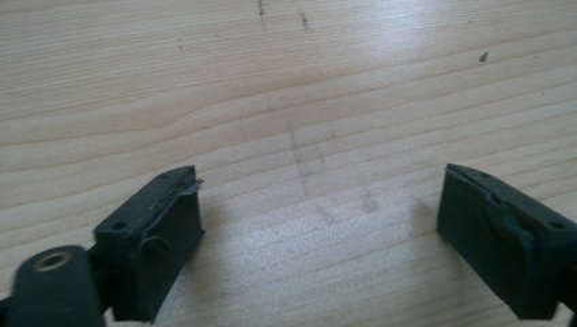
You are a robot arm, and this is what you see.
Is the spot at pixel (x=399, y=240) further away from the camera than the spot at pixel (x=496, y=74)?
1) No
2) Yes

1) No

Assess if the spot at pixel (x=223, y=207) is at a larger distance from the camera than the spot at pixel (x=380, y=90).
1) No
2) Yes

1) No

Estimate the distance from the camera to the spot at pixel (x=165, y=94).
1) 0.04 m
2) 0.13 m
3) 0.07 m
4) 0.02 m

2) 0.13 m

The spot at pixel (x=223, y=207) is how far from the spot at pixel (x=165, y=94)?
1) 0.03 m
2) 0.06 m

2) 0.06 m

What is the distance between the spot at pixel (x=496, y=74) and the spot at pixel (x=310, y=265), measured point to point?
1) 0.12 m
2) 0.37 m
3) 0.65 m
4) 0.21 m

1) 0.12 m

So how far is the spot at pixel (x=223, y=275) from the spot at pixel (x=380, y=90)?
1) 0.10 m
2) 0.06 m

1) 0.10 m

